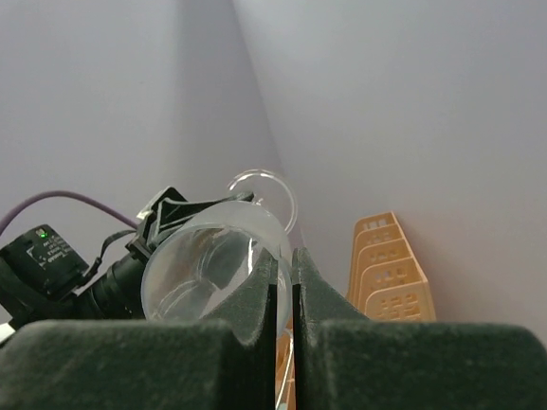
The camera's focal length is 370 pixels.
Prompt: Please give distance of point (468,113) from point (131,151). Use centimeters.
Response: 68.2 centimeters

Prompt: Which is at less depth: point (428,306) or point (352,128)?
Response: Point (428,306)

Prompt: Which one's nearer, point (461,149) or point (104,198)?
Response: Point (461,149)

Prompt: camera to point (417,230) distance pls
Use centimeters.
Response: 75.7 centimeters

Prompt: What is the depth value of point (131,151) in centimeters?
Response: 84.3 centimeters

